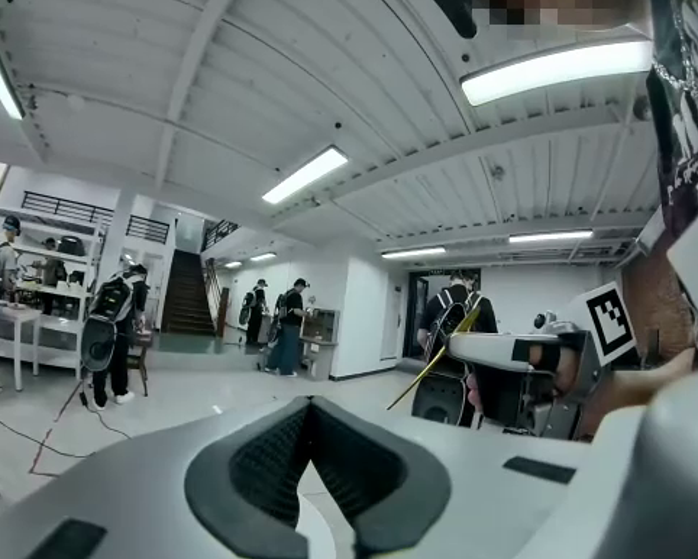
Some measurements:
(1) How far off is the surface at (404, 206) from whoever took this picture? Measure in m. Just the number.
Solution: 3.17
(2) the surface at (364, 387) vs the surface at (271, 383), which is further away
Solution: surface at (364, 387)
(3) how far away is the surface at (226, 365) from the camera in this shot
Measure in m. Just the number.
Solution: 3.11
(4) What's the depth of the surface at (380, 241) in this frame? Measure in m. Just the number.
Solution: 4.59
